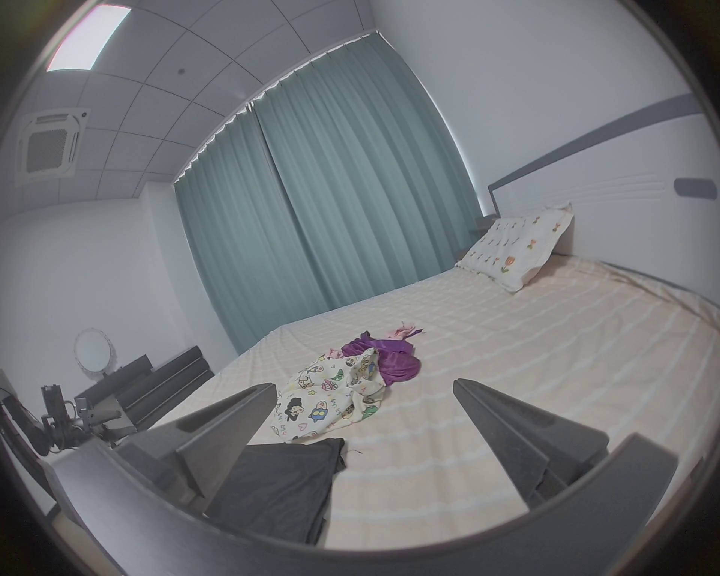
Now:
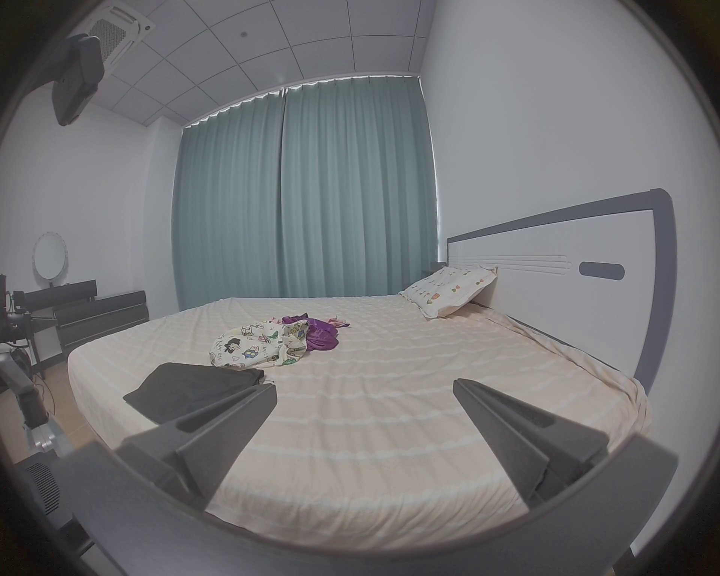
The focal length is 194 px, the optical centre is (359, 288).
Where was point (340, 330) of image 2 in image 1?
[414, 341]
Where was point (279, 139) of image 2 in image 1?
[267, 152]
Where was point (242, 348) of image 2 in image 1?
[307, 409]
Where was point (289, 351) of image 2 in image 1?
[366, 398]
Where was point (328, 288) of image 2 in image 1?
[374, 284]
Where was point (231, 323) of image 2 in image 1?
[287, 363]
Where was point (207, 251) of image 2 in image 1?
[242, 288]
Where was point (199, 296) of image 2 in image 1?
[251, 333]
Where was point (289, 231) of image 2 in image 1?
[314, 239]
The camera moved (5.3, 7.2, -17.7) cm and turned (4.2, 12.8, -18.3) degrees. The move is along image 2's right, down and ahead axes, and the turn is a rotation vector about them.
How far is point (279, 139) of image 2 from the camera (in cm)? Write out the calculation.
Match in image 1: (267, 152)
Lens distortion: too large to triangulate
Estimated depth ≈ 172.9 cm
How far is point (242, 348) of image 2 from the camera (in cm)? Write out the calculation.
Match in image 1: (307, 409)
Lens distortion: too large to triangulate
Estimated depth ≈ 53.4 cm
